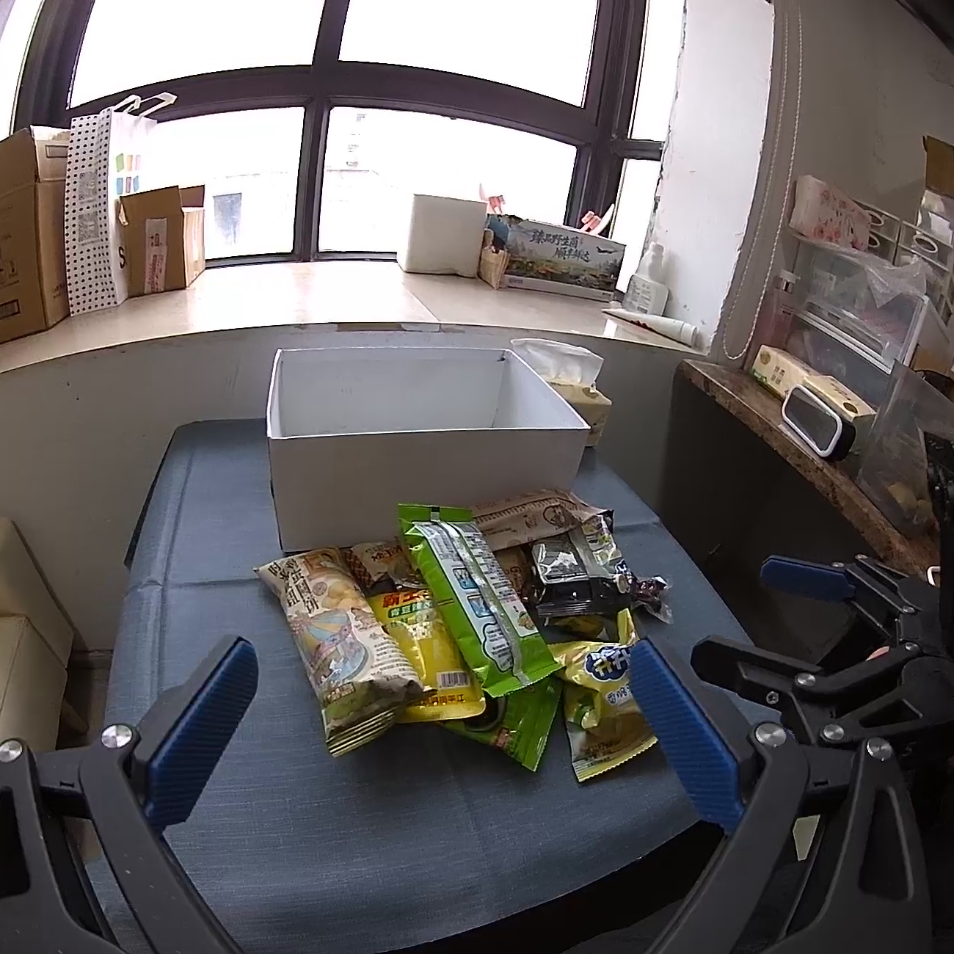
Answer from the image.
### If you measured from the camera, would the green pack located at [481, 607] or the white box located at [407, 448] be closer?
The nearer one is the green pack.

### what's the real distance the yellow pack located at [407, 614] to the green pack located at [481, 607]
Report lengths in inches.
I get 2.5 inches.

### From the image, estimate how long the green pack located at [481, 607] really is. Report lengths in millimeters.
It measures roughly 152 millimeters.

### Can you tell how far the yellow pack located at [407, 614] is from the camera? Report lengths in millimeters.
Close to 330 millimeters.

